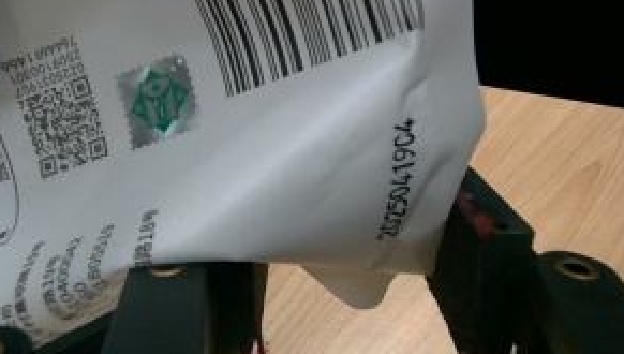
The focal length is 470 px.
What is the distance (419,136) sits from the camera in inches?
2.43

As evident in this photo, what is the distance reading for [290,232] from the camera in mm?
63

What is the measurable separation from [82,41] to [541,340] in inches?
3.20

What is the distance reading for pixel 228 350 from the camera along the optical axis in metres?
0.07

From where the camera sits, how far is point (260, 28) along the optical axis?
6.2 centimetres

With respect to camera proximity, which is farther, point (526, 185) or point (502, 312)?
point (526, 185)

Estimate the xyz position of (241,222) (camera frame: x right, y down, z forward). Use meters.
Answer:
(-0.009, 0.006, 0.061)

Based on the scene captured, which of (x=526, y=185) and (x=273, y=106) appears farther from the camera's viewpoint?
(x=526, y=185)

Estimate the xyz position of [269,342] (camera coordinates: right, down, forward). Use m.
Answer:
(-0.021, 0.079, 0.224)

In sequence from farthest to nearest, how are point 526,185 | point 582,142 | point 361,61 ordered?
point 582,142 → point 526,185 → point 361,61

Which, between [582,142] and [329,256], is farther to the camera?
[582,142]

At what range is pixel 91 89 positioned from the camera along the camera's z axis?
0.226 feet

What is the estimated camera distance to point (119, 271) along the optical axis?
0.07 m

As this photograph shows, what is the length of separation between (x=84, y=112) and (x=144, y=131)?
0.01 meters

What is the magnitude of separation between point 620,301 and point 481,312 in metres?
0.02

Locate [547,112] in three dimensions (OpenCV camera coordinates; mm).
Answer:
(185, -51, 368)

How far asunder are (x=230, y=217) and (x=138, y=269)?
1.6 centimetres

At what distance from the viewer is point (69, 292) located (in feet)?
0.23

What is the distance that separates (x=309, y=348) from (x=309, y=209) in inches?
6.84

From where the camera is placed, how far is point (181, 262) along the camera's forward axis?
6.4 centimetres

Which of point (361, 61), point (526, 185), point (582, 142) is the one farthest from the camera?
point (582, 142)

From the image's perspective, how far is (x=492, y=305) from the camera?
0.07 metres
